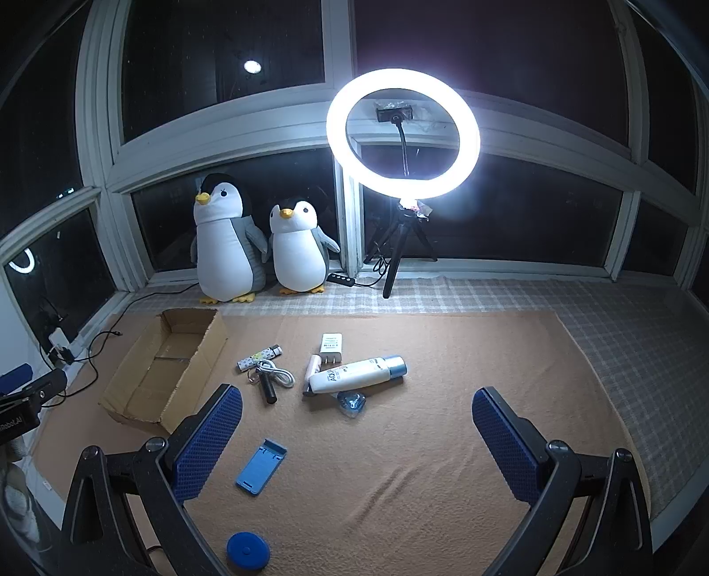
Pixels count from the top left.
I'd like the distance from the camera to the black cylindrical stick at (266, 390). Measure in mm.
About 385 mm from the camera.
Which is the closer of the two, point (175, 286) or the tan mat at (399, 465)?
The tan mat at (399, 465) is closer to the camera.
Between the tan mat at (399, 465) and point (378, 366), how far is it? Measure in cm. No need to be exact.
That's roughly 15 cm.
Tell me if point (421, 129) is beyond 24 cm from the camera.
yes
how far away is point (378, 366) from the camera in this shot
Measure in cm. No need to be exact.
Maybe 40 cm.
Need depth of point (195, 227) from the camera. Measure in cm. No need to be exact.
66 cm, roughly.
